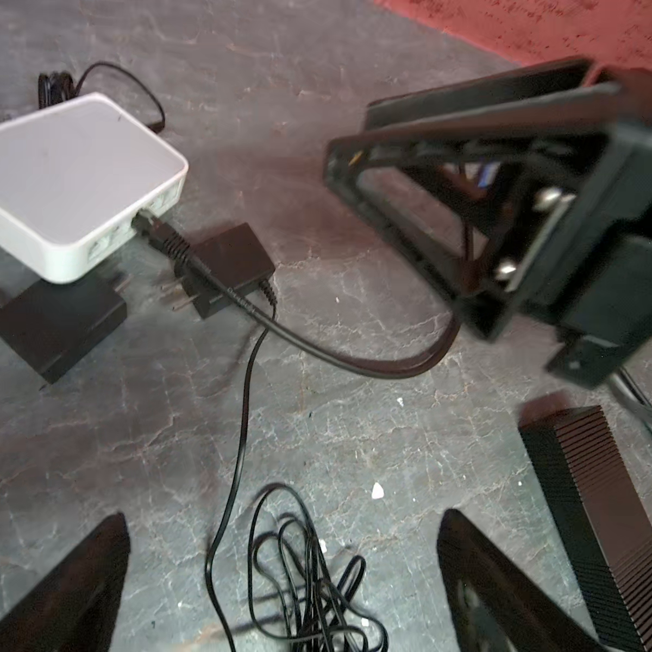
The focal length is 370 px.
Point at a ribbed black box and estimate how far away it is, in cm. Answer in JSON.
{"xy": [636, 601], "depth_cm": 24.5}
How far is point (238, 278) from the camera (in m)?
0.215
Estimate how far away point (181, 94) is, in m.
0.276
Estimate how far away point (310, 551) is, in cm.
20.4
